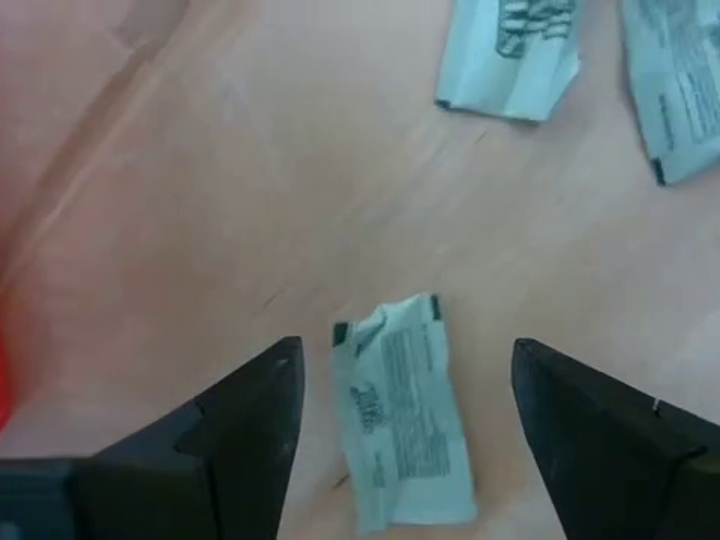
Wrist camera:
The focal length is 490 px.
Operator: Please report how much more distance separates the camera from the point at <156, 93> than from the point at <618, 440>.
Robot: 1.9 inches farther.
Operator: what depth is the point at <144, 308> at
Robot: About 4.9 inches.
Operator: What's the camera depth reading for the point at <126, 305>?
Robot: Roughly 4.9 inches.
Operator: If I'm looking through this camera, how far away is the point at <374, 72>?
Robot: Somewhere near 4.5 inches.
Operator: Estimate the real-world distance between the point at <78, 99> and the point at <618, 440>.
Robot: Roughly 5.2 inches in a straight line.
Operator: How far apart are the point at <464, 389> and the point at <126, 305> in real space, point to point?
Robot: Looks like 3.5 inches.
